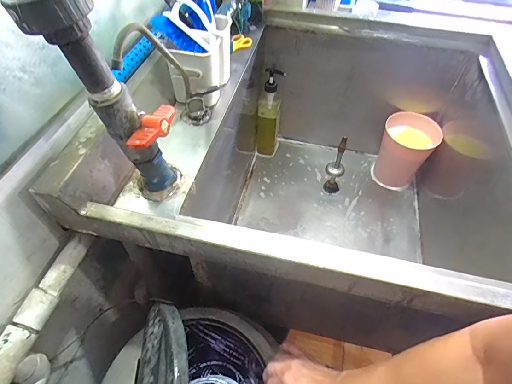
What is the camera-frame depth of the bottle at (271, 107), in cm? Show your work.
Opposite edges: (274, 67), (263, 156)
Actual span across the line of sight ≈ 27.0 cm
Apparent span = √((274 - 263)² + (156 - 67)²) = 90 px
Focal length ≈ 330 px
Depth = focal length × actual span / apparent span = 330 × 27.0 / 90 = 99.0 cm
